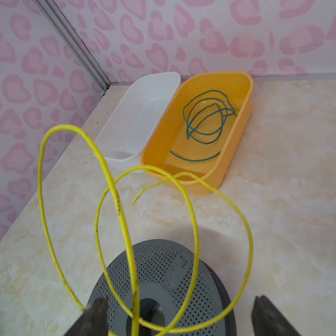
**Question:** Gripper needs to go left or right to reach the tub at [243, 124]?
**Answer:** right

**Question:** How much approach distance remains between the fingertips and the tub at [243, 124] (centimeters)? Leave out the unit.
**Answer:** 34.1

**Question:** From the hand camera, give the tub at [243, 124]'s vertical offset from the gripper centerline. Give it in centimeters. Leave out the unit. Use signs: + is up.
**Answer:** 0.1

